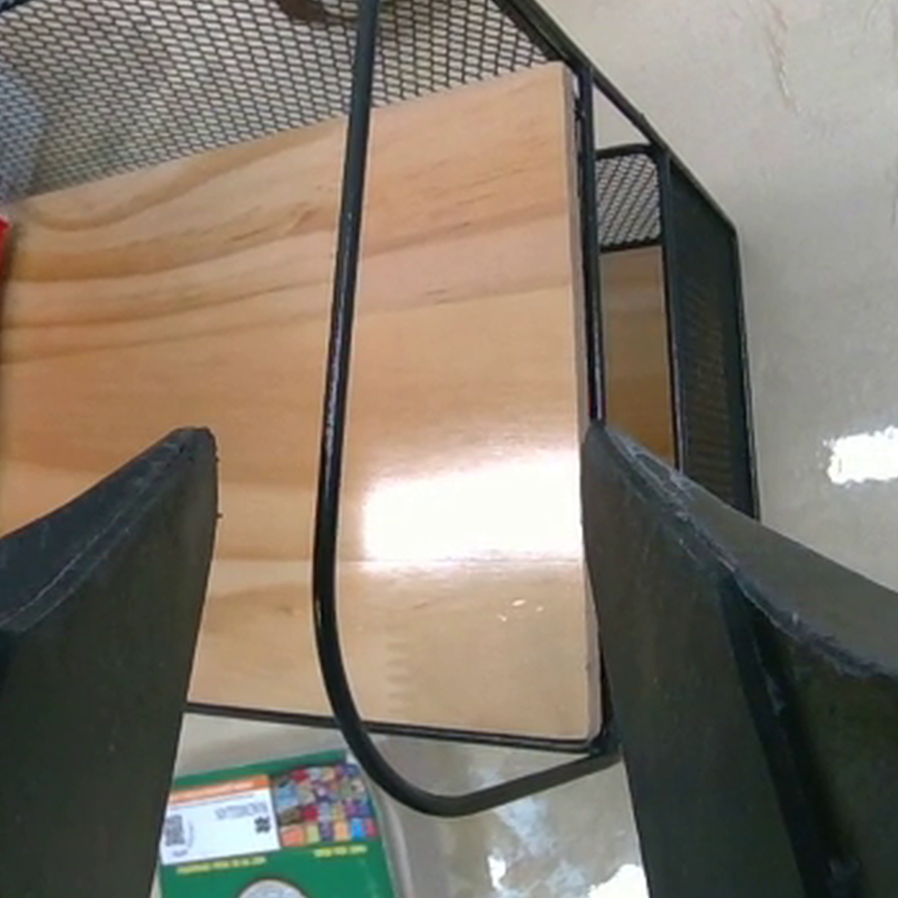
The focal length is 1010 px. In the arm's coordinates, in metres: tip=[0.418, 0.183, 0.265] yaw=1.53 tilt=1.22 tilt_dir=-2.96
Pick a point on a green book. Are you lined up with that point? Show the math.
Green book: pixel (270, 845)
Going straight down, the gripper lands at: (770, 544)
Error right in the picture ≈ -0.199 m
Error up in the picture ≈ -0.113 m
Picture right, in the arm's axes = (cos(yaw), sin(yaw)) = (cos(1.53), sin(1.53)) = (0.041, 0.999)
Picture up, in the arm's axes = (-sin(yaw), cos(yaw)) = (-0.999, 0.041)
Move = error right · picture right + error up · picture up = -0.199 · (0.041, 0.999) + (-0.113) · (-0.999, 0.041) = (0.105, -0.203) m
Target = tip + move = (0.418, 0.183) + (0.105, -0.203) = (0.523, -0.020) m
Length of the move = √(0.105² + (-0.203)²) = 0.229 m
Lined up (within 0.02 m)? 0.229 ≥ 0.02, so no
